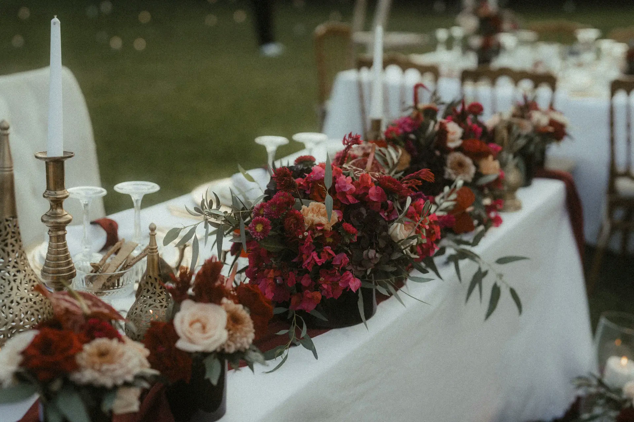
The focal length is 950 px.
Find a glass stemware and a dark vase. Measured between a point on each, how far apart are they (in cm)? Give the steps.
Glass stemware: pixel (85, 203), depth ~ 175.6 cm
Dark vase: pixel (343, 310), depth ~ 170.8 cm
Difference in the image plane ~ 51.0 cm
Depth difference = 175.6 - 170.8 = 4.8 cm
Distance = sqrt(difference in the image plane**2 + depth difference**2) = sqrt(51.0**2 + 4.8**2) = 51.2 cm
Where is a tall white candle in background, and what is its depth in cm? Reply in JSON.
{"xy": [55, 95], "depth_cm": 153.4}
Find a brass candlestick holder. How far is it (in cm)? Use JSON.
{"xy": [57, 224], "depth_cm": 161.7}
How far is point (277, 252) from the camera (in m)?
1.61
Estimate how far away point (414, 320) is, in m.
1.87
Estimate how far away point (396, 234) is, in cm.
162.7
